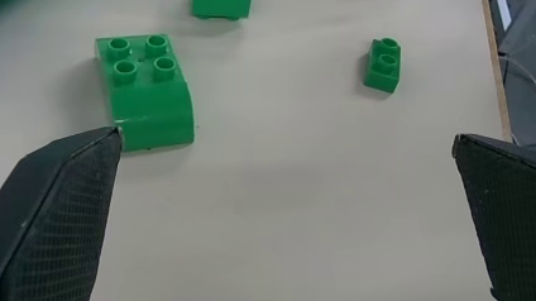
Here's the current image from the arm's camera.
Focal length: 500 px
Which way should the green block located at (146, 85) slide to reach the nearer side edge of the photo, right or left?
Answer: left
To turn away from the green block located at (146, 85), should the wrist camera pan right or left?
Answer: right
